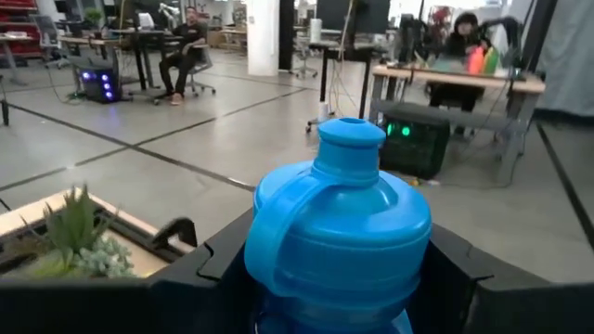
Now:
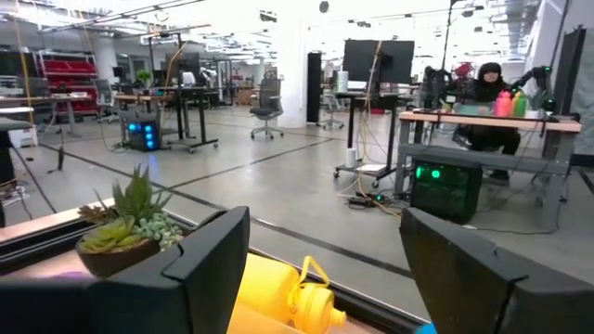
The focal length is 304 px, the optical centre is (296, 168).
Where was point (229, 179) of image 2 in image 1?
[198, 134]
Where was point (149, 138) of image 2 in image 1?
[108, 89]
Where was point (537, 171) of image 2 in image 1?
[501, 129]
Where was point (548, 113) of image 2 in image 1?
[517, 71]
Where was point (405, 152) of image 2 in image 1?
[377, 108]
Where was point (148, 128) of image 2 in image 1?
[104, 77]
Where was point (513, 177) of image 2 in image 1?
[478, 135]
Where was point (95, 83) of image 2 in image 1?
[35, 20]
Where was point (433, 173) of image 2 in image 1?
[404, 131]
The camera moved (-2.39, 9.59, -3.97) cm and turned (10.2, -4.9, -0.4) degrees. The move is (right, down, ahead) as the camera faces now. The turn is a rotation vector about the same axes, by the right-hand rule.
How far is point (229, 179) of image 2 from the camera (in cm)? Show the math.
In image 1: (198, 134)
Lens distortion: small
Corrected for the turn = (198, 134) rotated by (-10.2, 4.9, 0.4) degrees = (226, 188)
Parallax in y = 188 − 179 = 9 px, too small to triangulate
Depth by eye ≈ 339.9 cm
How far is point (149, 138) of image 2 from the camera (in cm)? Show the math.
In image 1: (108, 89)
Lens distortion: small
Corrected for the turn = (108, 89) rotated by (-10.2, 4.9, 0.4) degrees = (147, 146)
Parallax in y = 146 − 138 = 8 px, too small to triangulate
Depth by eye ≈ 452.3 cm
